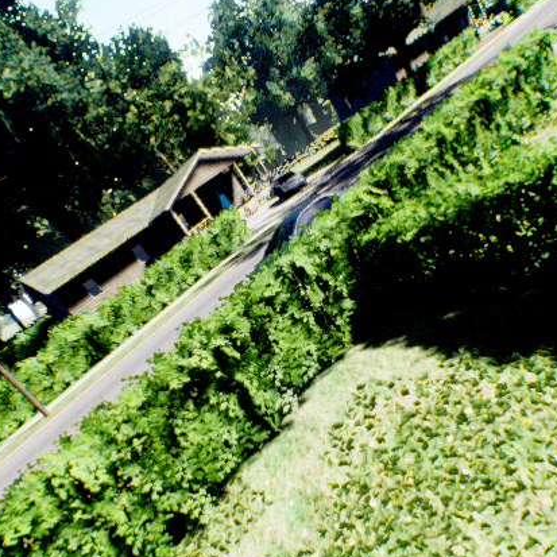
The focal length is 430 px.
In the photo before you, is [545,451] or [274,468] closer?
[545,451]

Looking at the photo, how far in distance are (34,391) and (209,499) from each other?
56.2 ft

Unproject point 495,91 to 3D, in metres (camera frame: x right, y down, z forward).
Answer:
(5.47, -4.66, 11.23)

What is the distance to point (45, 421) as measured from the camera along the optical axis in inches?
666

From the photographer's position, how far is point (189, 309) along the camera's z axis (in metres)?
19.6

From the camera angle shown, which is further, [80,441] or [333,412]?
[333,412]

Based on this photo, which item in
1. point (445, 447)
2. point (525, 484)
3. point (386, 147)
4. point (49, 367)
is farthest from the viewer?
point (386, 147)

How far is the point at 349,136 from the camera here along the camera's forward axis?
32.6 m

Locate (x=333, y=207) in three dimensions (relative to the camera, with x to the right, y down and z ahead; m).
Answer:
(1.16, -1.45, 9.16)

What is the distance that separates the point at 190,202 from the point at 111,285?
10.8 metres

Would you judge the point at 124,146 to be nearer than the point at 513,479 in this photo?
No

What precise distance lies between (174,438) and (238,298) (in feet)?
7.25

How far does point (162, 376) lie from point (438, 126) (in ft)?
26.3

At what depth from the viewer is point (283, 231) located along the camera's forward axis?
13039 mm

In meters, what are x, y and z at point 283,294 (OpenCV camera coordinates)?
(0.09, 0.28, 6.86)

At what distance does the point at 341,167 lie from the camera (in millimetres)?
29388

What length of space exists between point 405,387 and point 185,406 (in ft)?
9.95

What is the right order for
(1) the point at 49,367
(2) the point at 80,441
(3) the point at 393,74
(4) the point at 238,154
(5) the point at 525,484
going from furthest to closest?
(3) the point at 393,74
(4) the point at 238,154
(1) the point at 49,367
(2) the point at 80,441
(5) the point at 525,484

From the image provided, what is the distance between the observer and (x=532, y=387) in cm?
454

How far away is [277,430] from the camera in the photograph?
675 cm

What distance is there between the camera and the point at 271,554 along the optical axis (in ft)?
15.1

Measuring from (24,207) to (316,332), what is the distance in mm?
44969

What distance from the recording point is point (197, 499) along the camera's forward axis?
235 inches
